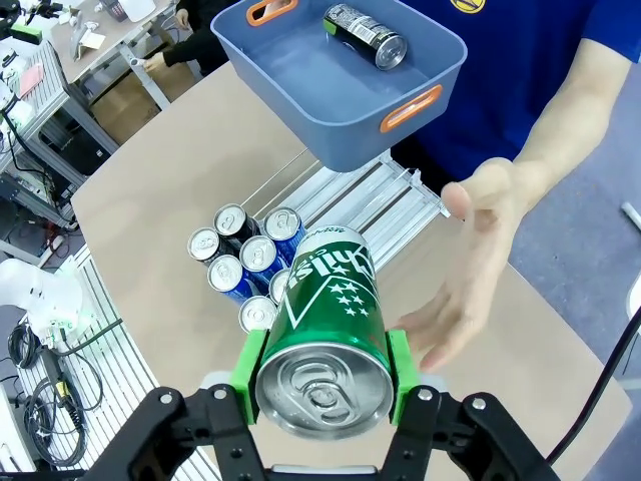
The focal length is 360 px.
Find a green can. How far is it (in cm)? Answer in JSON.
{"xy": [324, 383], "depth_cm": 11.0}
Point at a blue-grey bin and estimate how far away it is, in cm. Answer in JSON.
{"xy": [348, 109], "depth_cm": 37.3}
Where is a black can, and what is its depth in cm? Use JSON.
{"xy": [379, 44], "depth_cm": 34.2}
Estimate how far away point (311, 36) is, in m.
0.42
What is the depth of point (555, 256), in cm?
143.7
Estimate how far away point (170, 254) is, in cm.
66.8
